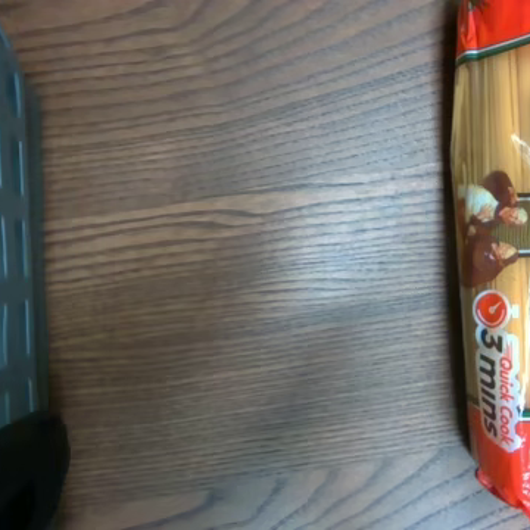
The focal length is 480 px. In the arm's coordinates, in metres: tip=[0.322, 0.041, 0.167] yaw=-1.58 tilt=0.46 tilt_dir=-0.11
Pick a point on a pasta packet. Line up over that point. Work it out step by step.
Pasta packet: pixel (529, 227)
Where the gripper would land: (291, 327)
Error right in the picture ≈ 0.110 m
Error up in the picture ≈ 0.054 m
Picture right, in the arm's axes = (cos(yaw), sin(yaw)) = (cos(-1.58), sin(-1.58)) = (-0.009, -1.000)
Picture up, in the arm's axes = (-sin(yaw), cos(yaw)) = (1.000, -0.009)
Move = error right × picture right + error up × picture up = 0.110 × (-0.009, -1.000) + 0.054 × (1.000, -0.009) = (0.053, -0.110) m
New position = tip + move = (0.322, 0.041) + (0.053, -0.110) = (0.375, -0.069) m
Distance to move = √(0.053² + (-0.110)²) = 0.122 m
Lined up to begin with (within 0.02 m)? 0.122 ≥ 0.02, so no
